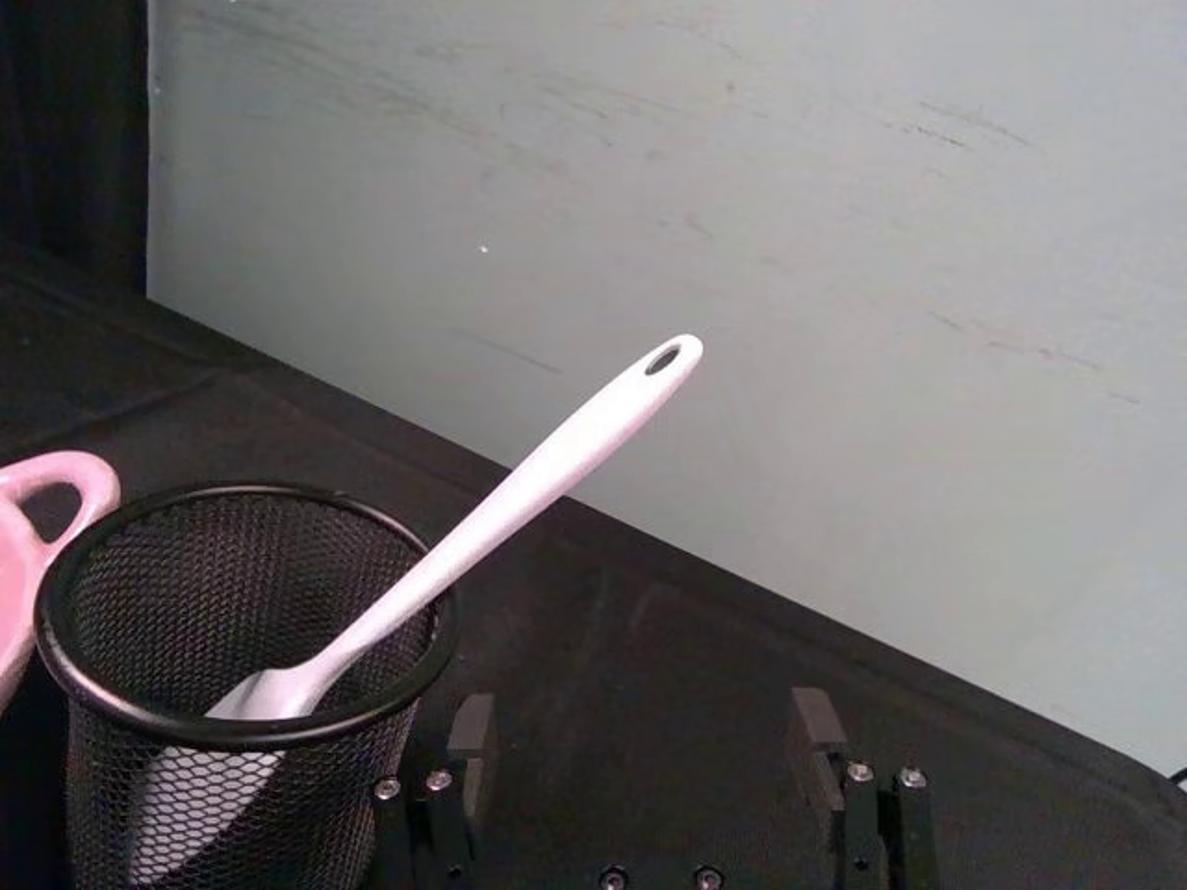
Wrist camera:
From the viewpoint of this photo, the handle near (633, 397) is 17 centimetres away.
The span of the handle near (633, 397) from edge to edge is 1 centimetre.
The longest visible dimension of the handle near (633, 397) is 12 centimetres.
